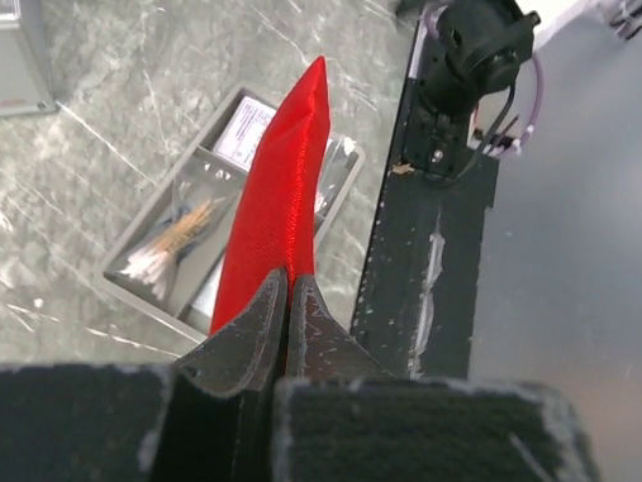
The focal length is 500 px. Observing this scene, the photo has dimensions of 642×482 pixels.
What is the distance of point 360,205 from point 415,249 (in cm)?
7.1

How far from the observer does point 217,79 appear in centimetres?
50.9

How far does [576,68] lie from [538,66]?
64mm

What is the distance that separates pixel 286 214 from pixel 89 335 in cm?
30.5

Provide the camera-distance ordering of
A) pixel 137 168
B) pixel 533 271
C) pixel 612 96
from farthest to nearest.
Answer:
pixel 612 96, pixel 533 271, pixel 137 168

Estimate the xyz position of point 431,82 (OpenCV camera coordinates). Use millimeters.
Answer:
(119, -171, 531)

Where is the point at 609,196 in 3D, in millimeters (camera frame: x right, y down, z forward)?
(344, -53, 589)

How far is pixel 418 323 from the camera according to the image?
470 millimetres

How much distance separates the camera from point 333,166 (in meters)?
0.51

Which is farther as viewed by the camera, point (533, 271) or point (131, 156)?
point (533, 271)

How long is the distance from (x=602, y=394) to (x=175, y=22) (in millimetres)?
582

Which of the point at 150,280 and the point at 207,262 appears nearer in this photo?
the point at 150,280

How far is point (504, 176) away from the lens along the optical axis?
1.829 feet

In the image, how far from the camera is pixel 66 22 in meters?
0.49

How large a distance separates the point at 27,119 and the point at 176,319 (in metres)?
0.24

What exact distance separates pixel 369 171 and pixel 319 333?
1.420 feet

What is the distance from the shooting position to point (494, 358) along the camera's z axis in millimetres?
478

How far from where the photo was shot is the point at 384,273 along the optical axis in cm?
48.0

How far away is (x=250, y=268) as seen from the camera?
0.542ft

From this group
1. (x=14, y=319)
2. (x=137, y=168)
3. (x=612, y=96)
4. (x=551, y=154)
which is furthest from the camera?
(x=612, y=96)

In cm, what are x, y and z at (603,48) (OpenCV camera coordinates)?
(39.5, -26.9, 68.3)

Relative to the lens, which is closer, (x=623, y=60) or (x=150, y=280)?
(x=150, y=280)

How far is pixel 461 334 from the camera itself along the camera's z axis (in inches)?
18.74
